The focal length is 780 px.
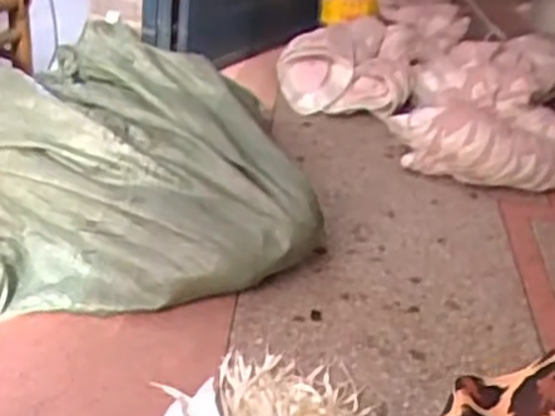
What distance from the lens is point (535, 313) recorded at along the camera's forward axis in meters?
1.535

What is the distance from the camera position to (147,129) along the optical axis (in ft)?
4.744

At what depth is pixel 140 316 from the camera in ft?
4.264

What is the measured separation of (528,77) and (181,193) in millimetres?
1148

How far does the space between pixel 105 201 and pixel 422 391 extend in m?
0.619

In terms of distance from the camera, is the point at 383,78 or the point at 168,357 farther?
the point at 383,78

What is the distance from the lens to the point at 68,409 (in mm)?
1137

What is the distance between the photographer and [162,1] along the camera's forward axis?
6.119 feet

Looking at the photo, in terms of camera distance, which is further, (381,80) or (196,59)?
(381,80)

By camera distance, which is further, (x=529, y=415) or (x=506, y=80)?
(x=506, y=80)

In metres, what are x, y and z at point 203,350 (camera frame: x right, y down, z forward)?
(-0.120, 0.230, 1.278)

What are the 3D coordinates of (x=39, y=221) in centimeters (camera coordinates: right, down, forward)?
(-41.6, 2.3, 138.2)

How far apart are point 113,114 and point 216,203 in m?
0.280

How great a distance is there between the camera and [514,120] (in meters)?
1.932

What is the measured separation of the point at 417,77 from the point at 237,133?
1.036m

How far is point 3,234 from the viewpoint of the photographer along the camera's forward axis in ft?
4.674

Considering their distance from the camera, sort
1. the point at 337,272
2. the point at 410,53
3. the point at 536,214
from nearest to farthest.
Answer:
the point at 337,272 < the point at 536,214 < the point at 410,53

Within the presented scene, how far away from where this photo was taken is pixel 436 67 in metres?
2.485

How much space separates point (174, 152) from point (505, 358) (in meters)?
0.710

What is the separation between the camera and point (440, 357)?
138.1cm

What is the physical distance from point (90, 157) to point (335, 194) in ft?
1.874

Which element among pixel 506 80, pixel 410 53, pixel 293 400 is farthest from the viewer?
pixel 410 53

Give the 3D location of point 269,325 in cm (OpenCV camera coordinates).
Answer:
(-1.3, 19.9, 133.8)
